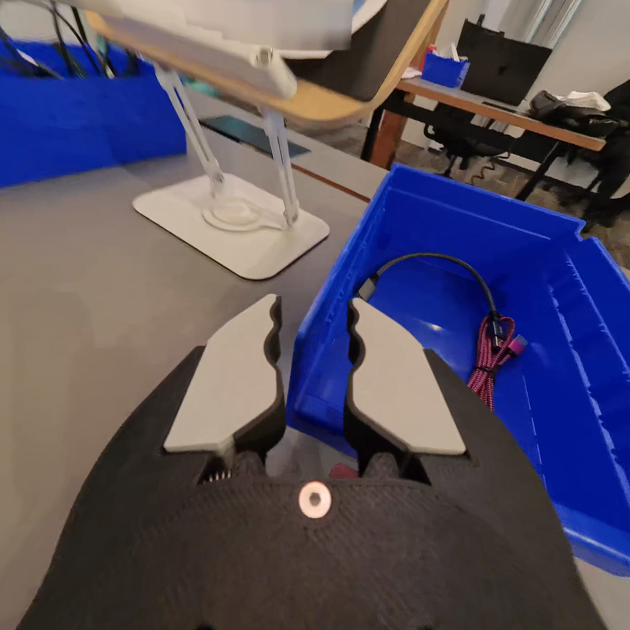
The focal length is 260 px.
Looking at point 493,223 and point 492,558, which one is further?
point 493,223

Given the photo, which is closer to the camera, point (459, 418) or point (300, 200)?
point (459, 418)

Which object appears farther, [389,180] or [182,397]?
[389,180]

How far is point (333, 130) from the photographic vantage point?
3423 mm

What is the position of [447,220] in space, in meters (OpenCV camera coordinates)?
(0.160, -0.113, 0.319)

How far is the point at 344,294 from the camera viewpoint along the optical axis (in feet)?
0.697

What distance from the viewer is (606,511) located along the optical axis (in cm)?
15.7

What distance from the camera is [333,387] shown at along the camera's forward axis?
0.720 ft

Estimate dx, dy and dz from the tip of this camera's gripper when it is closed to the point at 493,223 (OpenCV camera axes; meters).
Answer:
(0.205, -0.097, 0.159)

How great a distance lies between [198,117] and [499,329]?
732mm

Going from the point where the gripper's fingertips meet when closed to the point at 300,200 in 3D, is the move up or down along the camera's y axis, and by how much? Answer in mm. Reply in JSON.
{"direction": "up", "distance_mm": 175}

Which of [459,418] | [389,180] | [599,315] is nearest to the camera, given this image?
[459,418]

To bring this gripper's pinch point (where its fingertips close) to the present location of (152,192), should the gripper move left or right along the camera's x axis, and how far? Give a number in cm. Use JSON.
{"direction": "left", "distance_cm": 22.9}

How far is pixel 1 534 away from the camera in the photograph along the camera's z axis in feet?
0.455

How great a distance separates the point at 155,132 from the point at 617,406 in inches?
24.92

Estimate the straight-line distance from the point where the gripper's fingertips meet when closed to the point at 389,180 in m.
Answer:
0.212

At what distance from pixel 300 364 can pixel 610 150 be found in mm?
3961

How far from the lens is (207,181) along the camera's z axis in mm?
406

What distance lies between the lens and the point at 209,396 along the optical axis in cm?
7.5

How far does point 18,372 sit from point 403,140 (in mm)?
4369

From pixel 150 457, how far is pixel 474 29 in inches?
112.04

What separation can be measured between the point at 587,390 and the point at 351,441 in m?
0.228

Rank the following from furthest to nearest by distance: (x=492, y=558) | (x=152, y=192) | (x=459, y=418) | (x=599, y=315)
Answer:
(x=152, y=192) > (x=599, y=315) > (x=459, y=418) > (x=492, y=558)

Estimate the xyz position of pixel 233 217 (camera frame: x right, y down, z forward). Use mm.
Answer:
(-107, -128, 345)

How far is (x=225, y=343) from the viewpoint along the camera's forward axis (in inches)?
3.72

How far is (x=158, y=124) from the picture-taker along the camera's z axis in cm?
42.3

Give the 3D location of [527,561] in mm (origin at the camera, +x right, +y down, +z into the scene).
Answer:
(37, 43, 46)
